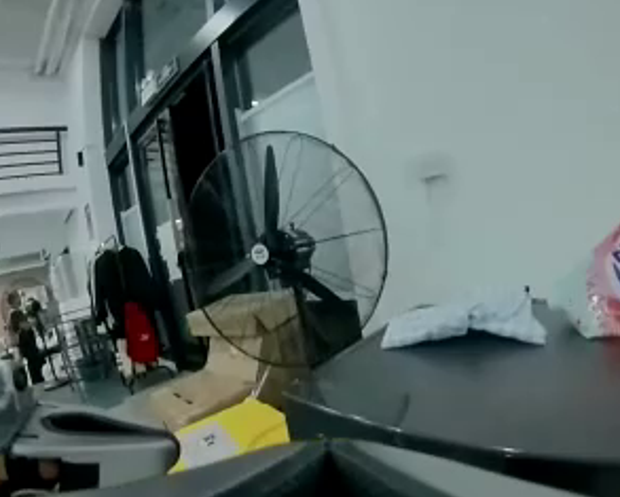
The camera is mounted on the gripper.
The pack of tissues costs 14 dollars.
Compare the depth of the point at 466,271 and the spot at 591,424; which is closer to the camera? spot at 591,424
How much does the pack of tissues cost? 14 dollars
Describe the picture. A tilted view of a bright indoor space shows a large fan by glass doors, cardboard boxes, a dark table with a white cloth-like item and a pink package, and clothes on a rack in the background.
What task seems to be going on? No clear task can be seen, as the gripper doesn't appear to be holding anything.
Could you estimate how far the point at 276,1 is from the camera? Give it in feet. 5.7
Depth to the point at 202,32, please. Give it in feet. 6.9
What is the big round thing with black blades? It is a large fan with a wire guard.
